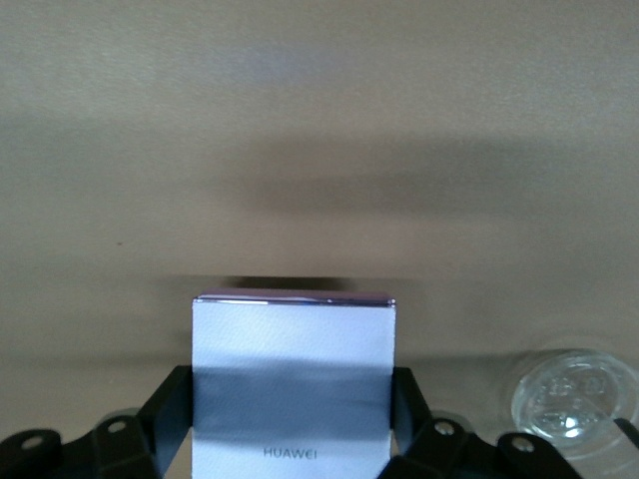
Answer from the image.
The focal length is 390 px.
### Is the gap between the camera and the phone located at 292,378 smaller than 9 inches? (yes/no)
Yes

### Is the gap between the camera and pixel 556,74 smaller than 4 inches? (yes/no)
No

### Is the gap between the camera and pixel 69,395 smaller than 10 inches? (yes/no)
Yes

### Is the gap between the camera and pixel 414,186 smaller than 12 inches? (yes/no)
Yes

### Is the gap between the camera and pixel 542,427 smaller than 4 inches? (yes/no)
No

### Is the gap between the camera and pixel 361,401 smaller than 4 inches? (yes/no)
No

